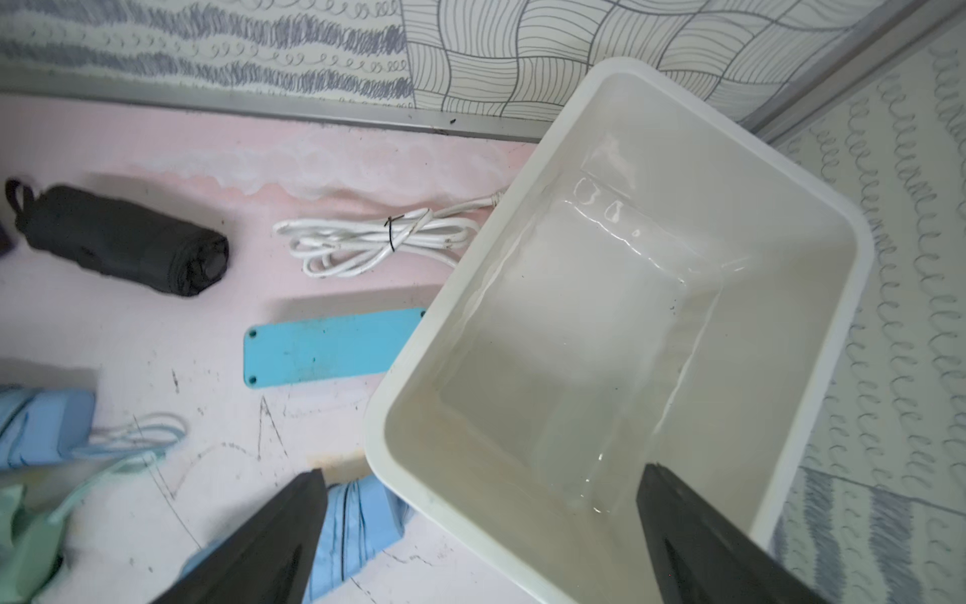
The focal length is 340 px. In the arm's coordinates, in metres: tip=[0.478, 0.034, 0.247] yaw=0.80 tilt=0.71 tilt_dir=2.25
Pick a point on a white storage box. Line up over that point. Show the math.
White storage box: at (632, 328)
Spot straight below the gripper: (454, 416)
Error right in the image ~ 0.179 m
Error up in the image ~ 0.081 m
Image right, in the arm's axes = (cos(yaw), sin(yaw)) = (cos(0.80), sin(0.80)) = (0.697, 0.717)
Image up, in the arm's axes = (-sin(yaw), cos(yaw)) = (-0.717, 0.697)
Move = error right * image right + error up * image up = 0.179 * (0.697, 0.717) + 0.081 * (-0.717, 0.697) = (0.067, 0.185) m
Goal = tip + move = (0.478, 0.034) + (0.067, 0.185) = (0.545, 0.219) m
Length of the move = sqrt(0.067**2 + 0.185**2) = 0.197 m
Lined up before moving (within 0.02 m)? 0.197 >= 0.02, so no
